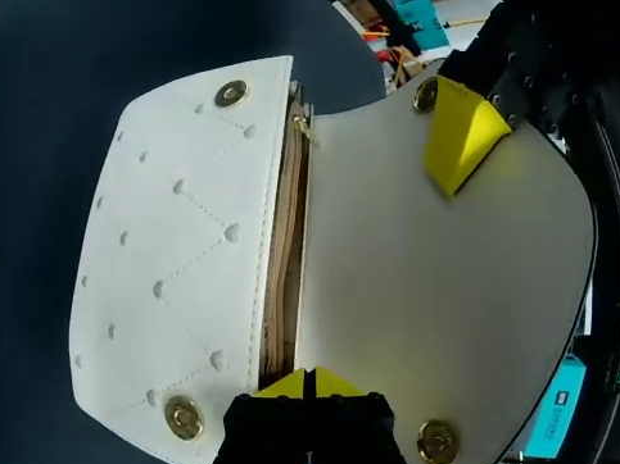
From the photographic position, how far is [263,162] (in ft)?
0.35

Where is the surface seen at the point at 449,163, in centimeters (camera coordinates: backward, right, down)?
(-8.8, 5.0, -2.6)

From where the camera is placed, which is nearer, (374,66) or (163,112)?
(163,112)

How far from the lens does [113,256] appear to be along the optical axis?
11.6cm

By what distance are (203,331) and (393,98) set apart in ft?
0.47

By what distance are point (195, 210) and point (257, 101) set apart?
59 mm

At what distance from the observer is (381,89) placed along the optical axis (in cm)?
57.4

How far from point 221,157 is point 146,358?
0.325ft

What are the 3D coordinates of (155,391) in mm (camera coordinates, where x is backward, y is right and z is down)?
(-92, -70, 69)

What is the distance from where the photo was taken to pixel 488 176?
7.9cm

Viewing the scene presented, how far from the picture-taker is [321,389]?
82mm

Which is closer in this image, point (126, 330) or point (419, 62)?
point (126, 330)

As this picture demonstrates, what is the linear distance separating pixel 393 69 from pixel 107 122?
136.75 inches

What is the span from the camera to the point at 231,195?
107 mm

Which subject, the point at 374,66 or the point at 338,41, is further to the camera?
the point at 374,66

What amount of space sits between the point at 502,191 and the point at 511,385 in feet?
0.20

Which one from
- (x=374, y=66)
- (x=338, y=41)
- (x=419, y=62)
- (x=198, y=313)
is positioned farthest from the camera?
(x=419, y=62)

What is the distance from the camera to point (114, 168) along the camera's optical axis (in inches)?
5.45

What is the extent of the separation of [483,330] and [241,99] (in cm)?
14.2

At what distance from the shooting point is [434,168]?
96 millimetres

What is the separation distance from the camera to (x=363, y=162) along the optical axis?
129mm

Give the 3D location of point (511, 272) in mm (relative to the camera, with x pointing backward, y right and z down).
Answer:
(-65, 61, 10)

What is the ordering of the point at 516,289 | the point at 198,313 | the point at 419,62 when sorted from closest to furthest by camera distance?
1. the point at 516,289
2. the point at 198,313
3. the point at 419,62
